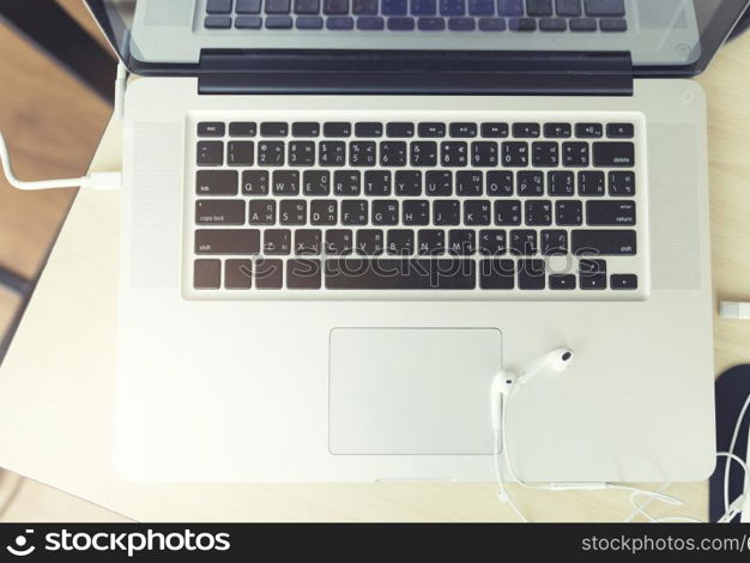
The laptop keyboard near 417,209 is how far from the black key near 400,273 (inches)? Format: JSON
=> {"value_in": 1.6}
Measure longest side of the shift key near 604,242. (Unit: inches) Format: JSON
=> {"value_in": 1.6}
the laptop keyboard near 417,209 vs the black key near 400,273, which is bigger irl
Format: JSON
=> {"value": "laptop keyboard"}
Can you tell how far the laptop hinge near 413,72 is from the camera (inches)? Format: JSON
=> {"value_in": 23.0}
